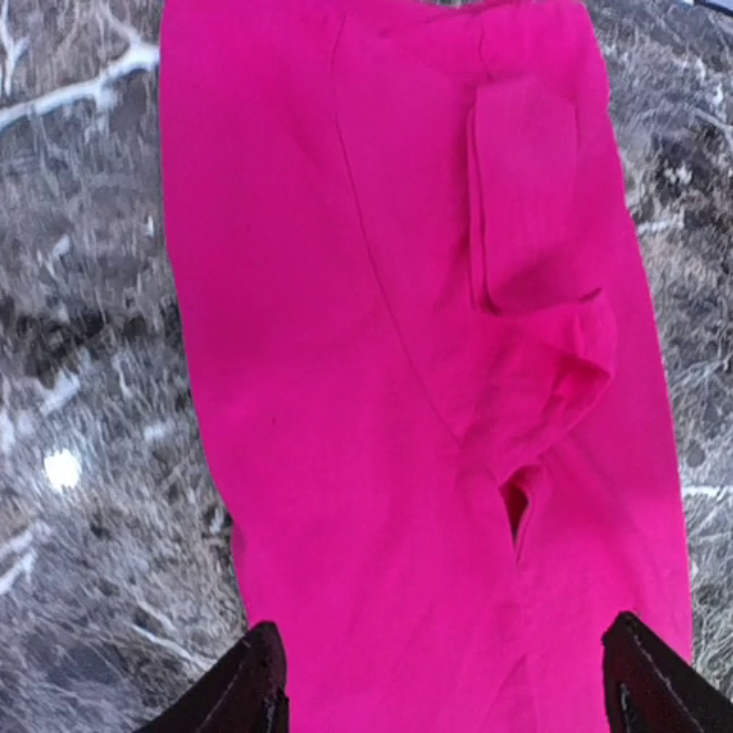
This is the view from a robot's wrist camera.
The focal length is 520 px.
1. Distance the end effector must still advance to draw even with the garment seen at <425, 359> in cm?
12.5
